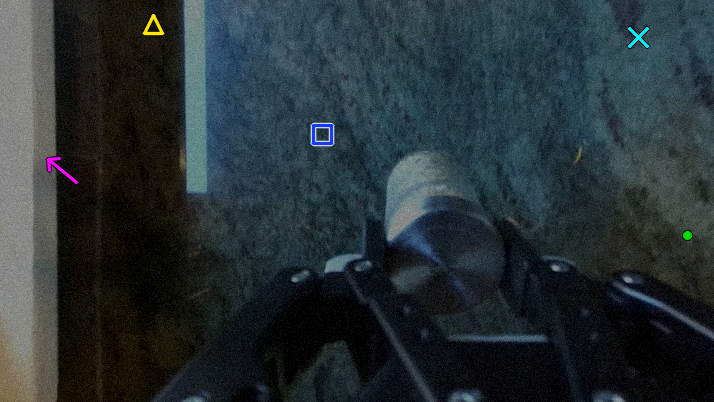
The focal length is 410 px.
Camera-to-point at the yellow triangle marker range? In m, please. 0.32m.
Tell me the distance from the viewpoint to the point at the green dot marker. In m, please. 0.27m.
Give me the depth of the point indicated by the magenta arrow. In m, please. 0.26m.
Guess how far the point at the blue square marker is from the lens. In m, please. 0.30m.
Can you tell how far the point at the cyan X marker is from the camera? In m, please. 0.27m.
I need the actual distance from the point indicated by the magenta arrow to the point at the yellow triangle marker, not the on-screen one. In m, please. 0.13m.
